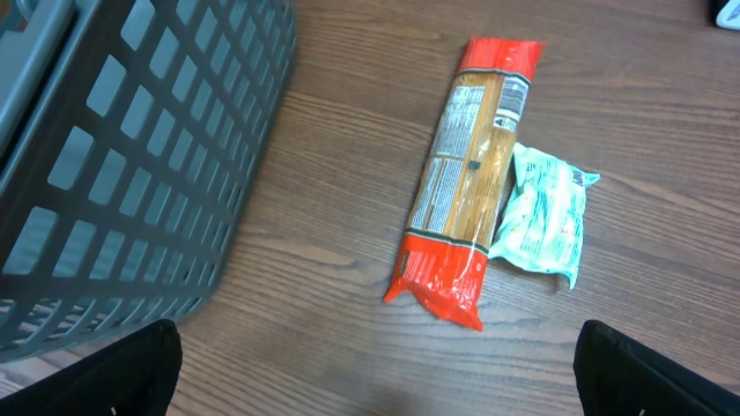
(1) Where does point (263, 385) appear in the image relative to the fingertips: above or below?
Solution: Below.
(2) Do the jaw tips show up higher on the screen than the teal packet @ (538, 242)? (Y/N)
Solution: N.
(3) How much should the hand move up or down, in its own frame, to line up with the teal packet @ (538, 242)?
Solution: Down: 10.1cm.
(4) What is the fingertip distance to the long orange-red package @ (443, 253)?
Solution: 24.3cm.
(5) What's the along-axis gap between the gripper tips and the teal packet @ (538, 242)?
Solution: 21.7cm.
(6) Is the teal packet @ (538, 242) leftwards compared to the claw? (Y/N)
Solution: N.
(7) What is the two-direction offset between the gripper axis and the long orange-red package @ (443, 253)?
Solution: Right: 6.3cm and down: 10.8cm.
